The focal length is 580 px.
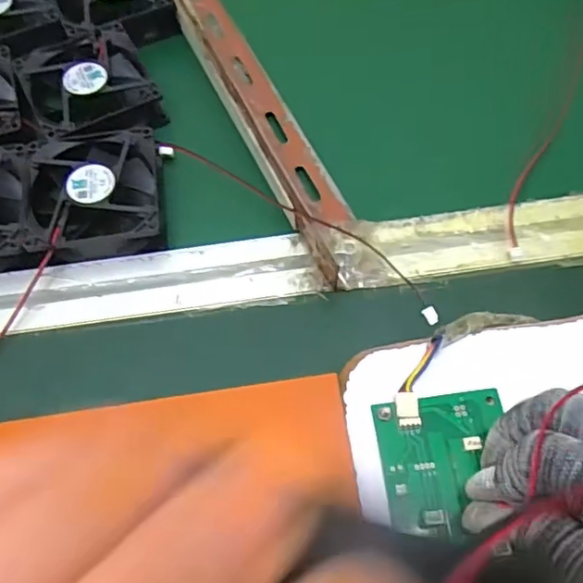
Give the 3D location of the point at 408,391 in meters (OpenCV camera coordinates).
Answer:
(0.060, 0.051, 0.290)

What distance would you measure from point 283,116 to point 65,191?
0.152 metres

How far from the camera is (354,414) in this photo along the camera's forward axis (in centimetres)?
28.9

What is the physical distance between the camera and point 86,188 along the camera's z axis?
13.94 inches

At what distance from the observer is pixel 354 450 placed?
0.282m

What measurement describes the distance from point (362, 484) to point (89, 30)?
0.355 m

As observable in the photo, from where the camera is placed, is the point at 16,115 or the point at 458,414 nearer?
the point at 458,414

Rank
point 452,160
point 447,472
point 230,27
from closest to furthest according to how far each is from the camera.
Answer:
point 447,472, point 230,27, point 452,160

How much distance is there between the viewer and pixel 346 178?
1.939 ft

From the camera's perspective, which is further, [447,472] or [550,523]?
[447,472]

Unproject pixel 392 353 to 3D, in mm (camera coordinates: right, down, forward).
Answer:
(54, 34, 305)

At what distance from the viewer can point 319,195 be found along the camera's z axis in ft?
1.225

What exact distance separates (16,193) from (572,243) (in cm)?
33.9

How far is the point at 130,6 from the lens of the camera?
441mm

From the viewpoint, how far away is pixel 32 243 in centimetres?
33.9

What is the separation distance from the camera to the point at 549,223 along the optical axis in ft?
1.180

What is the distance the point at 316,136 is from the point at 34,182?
0.300 m

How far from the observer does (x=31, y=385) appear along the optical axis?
1.086 ft

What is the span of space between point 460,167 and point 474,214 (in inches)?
8.91

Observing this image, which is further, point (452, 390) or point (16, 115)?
point (16, 115)

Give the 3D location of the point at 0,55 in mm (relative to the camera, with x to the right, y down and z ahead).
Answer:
(-200, -161, 410)

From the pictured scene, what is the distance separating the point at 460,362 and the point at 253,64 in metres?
0.264

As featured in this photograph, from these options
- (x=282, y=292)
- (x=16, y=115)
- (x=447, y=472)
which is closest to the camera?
(x=447, y=472)
